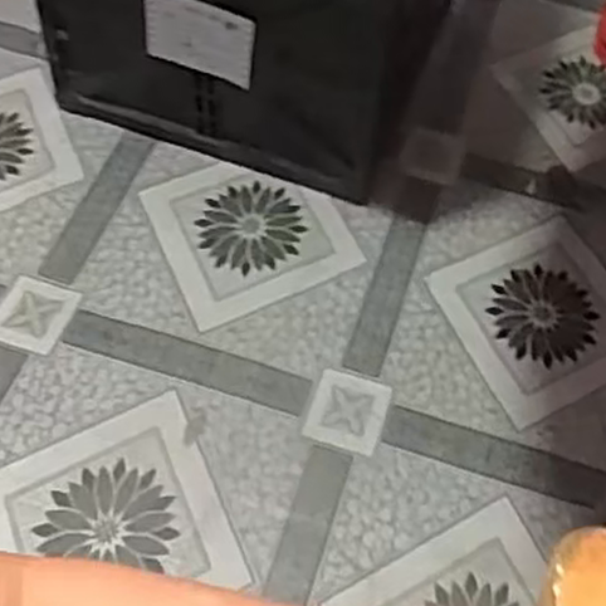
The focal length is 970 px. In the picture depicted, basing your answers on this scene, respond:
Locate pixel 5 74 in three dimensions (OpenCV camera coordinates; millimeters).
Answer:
(-393, -304, 1295)

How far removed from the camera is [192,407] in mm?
1031

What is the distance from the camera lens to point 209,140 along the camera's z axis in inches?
47.22

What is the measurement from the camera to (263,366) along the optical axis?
1076mm

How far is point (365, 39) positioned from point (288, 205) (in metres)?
0.245

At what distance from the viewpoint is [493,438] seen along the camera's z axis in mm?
1045

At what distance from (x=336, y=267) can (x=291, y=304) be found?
7.9cm

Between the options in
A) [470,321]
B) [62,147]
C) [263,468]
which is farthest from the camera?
[62,147]

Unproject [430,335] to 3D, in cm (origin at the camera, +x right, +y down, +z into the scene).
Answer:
(14.6, 3.5, 111.1)

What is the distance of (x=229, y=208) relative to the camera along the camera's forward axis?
1.203m

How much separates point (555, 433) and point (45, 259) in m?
0.606

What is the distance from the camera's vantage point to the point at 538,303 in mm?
1146

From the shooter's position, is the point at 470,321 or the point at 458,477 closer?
the point at 458,477

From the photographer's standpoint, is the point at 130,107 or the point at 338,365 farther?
the point at 130,107

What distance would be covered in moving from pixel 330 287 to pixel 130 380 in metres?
0.256

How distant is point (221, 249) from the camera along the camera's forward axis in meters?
1.157

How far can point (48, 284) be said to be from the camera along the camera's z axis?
112.3 centimetres

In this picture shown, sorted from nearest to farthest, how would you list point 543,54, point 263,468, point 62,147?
point 263,468
point 62,147
point 543,54

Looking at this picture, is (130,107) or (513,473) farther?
(130,107)

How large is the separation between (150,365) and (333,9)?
0.420m

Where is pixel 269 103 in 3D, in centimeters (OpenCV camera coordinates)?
(-4.0, -24.3, 117.5)

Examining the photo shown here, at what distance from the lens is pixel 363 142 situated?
122.5 cm

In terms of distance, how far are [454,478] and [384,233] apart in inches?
12.77
